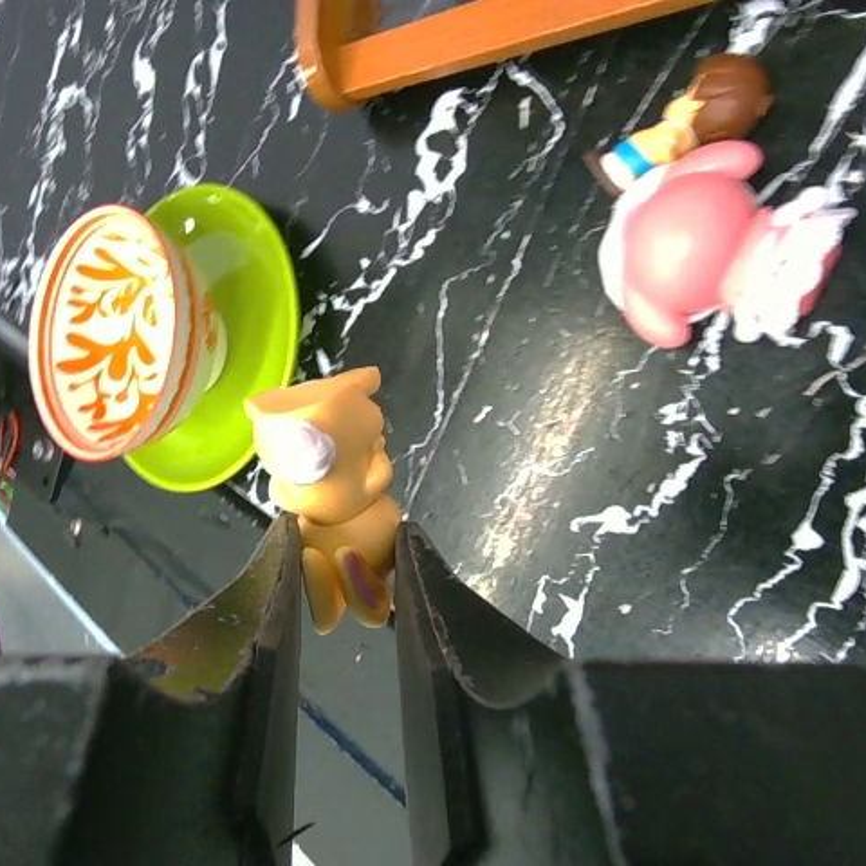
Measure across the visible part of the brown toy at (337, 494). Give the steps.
Real span ≈ 5.0 cm
Endpoints: (310, 382), (369, 624)
Span in the image = √((369 - 310)² + (624 - 382)²) = 249 px
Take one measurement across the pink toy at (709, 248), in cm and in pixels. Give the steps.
Real span ≈ 6.5 cm
Endpoints: (624, 194), (808, 311)
Span in the image = √((808 - 624)² + (311 - 194)²) = 218 px
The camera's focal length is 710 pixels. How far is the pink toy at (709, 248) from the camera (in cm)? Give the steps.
Depth = focal length · real span / span in the image = 710 · 6.5 / 218 = 21.2 cm
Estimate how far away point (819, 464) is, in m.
0.206
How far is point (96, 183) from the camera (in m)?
0.429
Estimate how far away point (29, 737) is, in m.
0.032
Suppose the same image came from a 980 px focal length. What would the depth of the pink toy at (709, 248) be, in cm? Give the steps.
Depth = focal length · real span / span in the image = 980 · 6.5 / 218 = 29.2 cm
